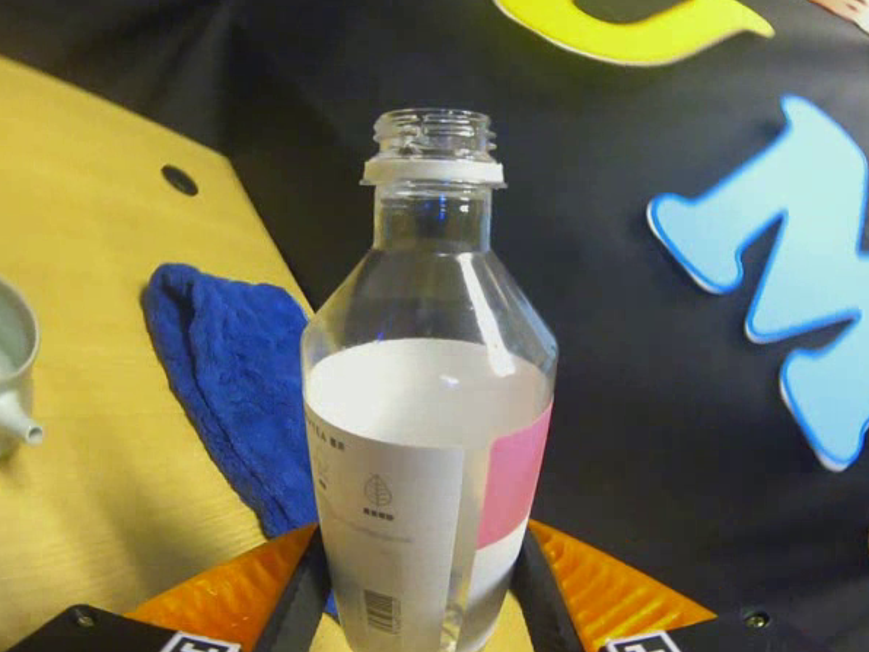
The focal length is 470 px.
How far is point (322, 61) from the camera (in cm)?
55.3
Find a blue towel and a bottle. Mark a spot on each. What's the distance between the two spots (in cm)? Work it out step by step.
Blue towel: pixel (223, 323), depth ≈ 35.6 cm
Bottle: pixel (425, 344), depth ≈ 8.7 cm
Difference across the image ≈ 16.1 cm
Depth difference = 35.6 - 8.7 = 26.9 cm
Distance = sqrt(difference across the image^2 + depth difference^2) = sqrt(16.1^2 + 26.9^2) = 31.3 cm
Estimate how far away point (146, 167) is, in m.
0.48
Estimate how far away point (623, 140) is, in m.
0.44
